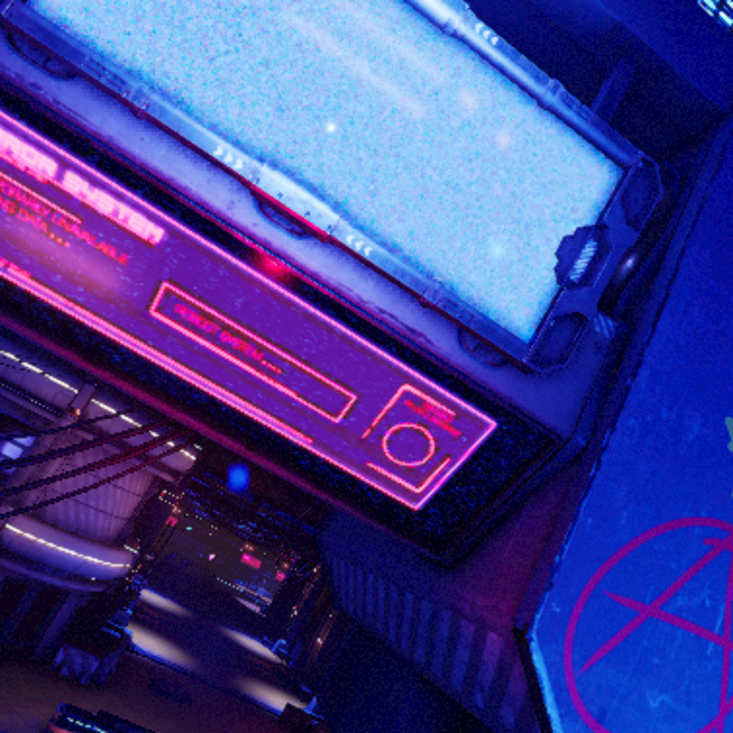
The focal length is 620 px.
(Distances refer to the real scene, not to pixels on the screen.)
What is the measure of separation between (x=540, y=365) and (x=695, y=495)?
4.66 ft

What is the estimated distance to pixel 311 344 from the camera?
411cm

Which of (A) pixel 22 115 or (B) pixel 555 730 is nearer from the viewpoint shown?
(B) pixel 555 730

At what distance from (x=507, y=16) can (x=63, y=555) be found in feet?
70.7

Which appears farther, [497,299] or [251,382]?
[251,382]

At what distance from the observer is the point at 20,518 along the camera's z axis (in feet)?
67.5

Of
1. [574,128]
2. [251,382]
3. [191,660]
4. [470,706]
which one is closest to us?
[574,128]

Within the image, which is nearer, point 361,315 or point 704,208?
point 361,315

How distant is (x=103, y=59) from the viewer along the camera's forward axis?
3.33 meters

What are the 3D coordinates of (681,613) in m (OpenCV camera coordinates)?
(2.03, 1.60, 3.80)

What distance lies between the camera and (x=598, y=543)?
3.71 meters

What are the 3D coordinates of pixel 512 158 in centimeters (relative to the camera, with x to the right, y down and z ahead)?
(91, -127, 384)

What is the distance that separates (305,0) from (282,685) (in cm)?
4033

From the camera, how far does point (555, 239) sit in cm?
389

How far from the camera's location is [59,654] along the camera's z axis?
22.9 meters

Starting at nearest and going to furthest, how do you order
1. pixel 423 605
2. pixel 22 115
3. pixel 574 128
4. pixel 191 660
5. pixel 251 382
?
pixel 22 115 → pixel 574 128 → pixel 251 382 → pixel 423 605 → pixel 191 660

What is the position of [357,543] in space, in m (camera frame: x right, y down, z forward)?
(-0.08, 2.13, 7.32)

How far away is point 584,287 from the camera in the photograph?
3.84 metres

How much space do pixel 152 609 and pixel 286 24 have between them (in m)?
42.6

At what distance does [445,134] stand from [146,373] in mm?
2525

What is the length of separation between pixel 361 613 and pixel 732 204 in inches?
237

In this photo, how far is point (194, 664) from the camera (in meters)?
32.6

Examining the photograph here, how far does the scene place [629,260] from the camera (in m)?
4.73
